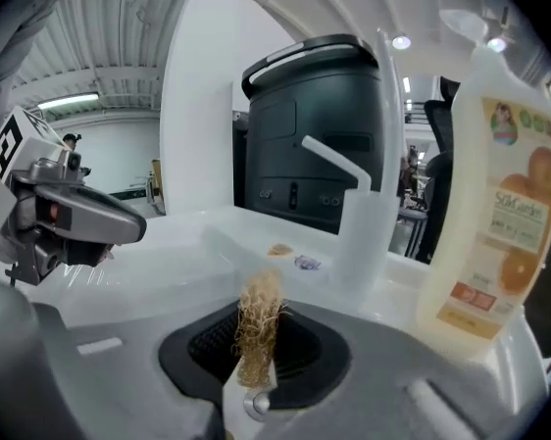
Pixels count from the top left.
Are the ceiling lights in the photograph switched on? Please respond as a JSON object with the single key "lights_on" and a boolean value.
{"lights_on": true}
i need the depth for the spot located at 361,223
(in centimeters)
~13.5 centimetres
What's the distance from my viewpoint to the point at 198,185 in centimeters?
~44.2 centimetres
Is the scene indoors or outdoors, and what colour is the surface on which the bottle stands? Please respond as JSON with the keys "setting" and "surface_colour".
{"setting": "indoors", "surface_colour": "white"}
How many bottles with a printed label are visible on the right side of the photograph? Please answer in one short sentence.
There is one labelled bottle on the right side.
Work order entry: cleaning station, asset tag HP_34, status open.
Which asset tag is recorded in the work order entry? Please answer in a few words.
Asset tag HP_34
